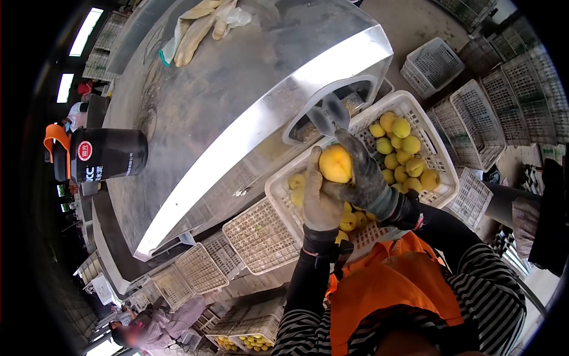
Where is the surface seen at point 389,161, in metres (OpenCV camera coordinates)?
(0.344, -0.086, 0.651)

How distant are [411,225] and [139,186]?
0.580 meters

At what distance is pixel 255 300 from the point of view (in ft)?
5.223

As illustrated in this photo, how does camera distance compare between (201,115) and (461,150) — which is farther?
(461,150)

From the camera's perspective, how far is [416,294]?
0.555 feet

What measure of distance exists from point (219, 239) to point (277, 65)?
122.4cm

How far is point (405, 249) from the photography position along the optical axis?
434mm

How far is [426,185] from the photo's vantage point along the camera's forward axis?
0.499 meters

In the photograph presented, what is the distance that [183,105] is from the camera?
23.8 cm

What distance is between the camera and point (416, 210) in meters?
0.282

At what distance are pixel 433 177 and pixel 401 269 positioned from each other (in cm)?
39.3

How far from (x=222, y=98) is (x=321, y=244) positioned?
0.981ft

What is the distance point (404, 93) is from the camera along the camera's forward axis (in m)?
0.408

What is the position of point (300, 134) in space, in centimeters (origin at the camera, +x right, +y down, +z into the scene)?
(-0.1, -11.5, 42.3)

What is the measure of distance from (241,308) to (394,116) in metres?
2.224

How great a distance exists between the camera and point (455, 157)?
1.032 meters

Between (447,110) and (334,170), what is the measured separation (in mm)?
1122

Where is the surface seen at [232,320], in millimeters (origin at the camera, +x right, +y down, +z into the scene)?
(-734, 1463, 1436)

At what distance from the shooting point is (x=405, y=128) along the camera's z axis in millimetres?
509
